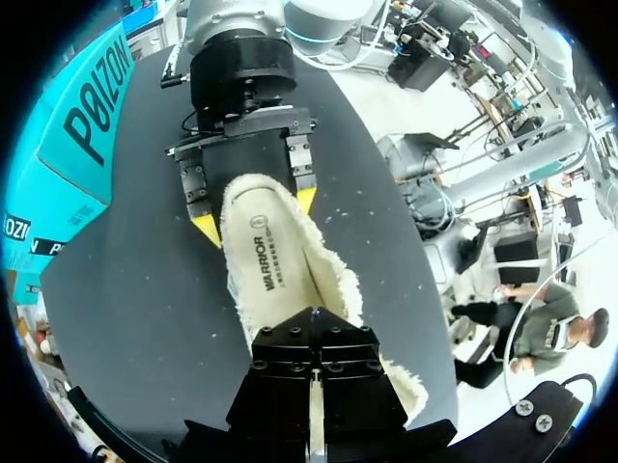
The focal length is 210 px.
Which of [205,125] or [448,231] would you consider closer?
[205,125]

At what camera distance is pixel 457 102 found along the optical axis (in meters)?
2.072

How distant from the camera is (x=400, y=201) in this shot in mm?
280

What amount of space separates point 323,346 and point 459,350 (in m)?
1.834

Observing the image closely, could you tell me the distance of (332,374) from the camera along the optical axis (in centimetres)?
6.4

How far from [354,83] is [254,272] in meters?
1.824

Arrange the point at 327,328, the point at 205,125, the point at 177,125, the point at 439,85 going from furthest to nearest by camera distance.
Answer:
the point at 439,85, the point at 177,125, the point at 205,125, the point at 327,328

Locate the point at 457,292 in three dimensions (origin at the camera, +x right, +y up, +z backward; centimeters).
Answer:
(111.8, -43.4, -128.1)

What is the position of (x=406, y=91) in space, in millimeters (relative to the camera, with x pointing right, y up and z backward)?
(964, 1552, -1592)

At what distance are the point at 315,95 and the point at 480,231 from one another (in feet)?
3.471

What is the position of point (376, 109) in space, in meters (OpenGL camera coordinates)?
(0.489, 1.024, -1.349)

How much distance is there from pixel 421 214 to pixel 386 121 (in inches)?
34.35

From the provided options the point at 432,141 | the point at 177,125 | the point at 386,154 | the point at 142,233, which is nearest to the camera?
the point at 142,233

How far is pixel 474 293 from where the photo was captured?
4.398ft

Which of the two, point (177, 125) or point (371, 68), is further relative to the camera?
point (371, 68)

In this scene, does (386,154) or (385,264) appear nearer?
(385,264)

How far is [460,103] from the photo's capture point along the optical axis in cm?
211.7

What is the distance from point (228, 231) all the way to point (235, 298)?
6.5cm

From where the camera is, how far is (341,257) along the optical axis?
0.236 m

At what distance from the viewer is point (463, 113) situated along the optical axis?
2.046 m

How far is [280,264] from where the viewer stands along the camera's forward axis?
0.191 metres

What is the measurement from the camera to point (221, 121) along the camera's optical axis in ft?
0.443

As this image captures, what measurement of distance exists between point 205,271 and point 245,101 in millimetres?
165
